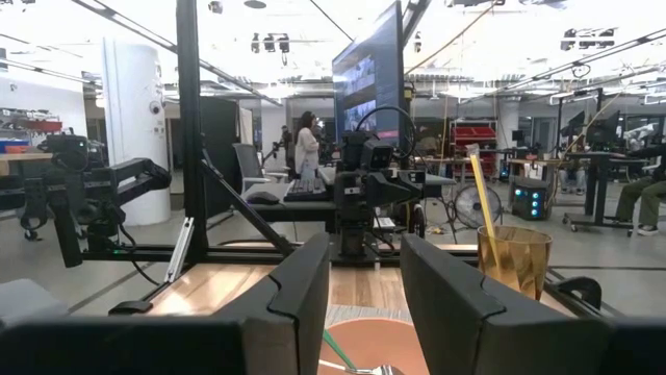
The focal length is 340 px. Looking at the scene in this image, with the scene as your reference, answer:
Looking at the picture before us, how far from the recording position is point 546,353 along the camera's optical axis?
0.142 feet

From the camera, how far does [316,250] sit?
9.1 centimetres

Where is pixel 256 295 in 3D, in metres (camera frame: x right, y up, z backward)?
(-0.015, -0.021, -0.065)

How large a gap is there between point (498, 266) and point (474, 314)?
401 millimetres

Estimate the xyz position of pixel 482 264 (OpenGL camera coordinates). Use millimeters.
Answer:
(193, -100, -436)

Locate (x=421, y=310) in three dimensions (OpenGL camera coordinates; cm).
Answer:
(2.3, -3.2, -8.6)

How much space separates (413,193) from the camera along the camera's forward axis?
0.568 meters

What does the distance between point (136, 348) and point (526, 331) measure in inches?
1.97

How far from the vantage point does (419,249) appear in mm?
91

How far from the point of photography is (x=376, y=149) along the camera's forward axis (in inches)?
23.31

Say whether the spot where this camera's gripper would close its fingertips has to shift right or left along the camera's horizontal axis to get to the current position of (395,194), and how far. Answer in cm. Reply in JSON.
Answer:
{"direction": "right", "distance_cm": 9.3}

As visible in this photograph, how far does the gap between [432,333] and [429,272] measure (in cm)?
1.5

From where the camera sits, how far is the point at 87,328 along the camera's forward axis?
3.5 cm

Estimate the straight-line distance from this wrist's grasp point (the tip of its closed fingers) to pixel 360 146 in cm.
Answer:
53.7

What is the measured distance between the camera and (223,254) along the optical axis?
0.636 meters

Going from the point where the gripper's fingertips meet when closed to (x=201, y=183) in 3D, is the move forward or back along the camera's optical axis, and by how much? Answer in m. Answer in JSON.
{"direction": "forward", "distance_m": 0.525}

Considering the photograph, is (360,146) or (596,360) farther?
(360,146)

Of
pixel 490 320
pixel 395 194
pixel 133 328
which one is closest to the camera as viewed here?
pixel 133 328

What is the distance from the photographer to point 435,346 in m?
0.078

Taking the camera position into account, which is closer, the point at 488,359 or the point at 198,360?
the point at 198,360

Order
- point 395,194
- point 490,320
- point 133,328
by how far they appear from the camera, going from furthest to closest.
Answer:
point 395,194, point 490,320, point 133,328

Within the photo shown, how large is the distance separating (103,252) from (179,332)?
0.698m

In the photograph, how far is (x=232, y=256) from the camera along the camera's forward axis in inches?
24.92

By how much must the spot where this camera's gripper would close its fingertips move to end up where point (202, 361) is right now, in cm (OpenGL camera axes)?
(-2.5, 0.0, 7.4)

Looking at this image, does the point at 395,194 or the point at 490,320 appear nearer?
the point at 490,320

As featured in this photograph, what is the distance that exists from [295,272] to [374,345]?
29.7 cm

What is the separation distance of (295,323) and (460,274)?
3.9cm
